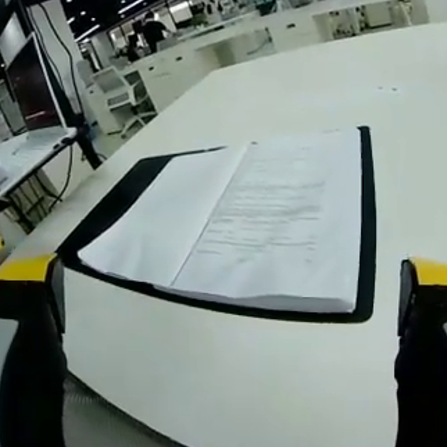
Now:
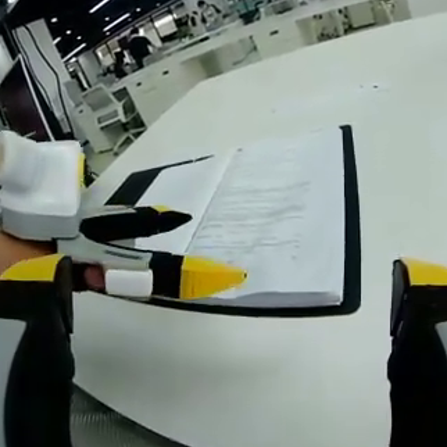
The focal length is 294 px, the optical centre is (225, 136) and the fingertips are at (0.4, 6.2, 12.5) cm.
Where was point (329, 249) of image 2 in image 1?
[344, 253]
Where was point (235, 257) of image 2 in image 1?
[246, 255]
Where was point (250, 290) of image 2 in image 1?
[261, 291]
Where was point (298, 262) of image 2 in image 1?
[312, 265]
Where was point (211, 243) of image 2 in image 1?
[222, 238]
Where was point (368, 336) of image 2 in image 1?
[378, 343]
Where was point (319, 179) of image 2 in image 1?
[336, 180]
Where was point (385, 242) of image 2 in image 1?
[400, 245]
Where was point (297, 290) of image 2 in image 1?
[310, 295]
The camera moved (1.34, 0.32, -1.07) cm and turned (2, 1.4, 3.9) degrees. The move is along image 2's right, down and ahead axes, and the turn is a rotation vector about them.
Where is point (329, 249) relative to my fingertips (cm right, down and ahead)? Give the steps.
Match in image 1: (344, 253)
Lens distortion: too large to triangulate
Depth ~ 25.0 cm
Right of the camera ~ 9.8 cm
Down from the camera ~ 10.6 cm
From the fingertips = (right, down, depth) - fingertips = (9.8, 10.6, 25.0) - (0.4, 6.2, 12.5) = (9.4, 4.4, 12.5) cm
Between the fingers? no
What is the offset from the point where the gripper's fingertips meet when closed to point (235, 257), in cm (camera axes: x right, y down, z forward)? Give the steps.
Match in image 1: (246, 255)
Lens distortion: too large to triangulate
Depth ~ 29.4 cm
Right of the camera ~ 1.1 cm
Down from the camera ~ 12.9 cm
From the fingertips = (right, down, depth) - fingertips = (1.1, 12.9, 29.4) - (0.4, 6.2, 12.5) = (0.7, 6.7, 16.9) cm
Between the fingers? no
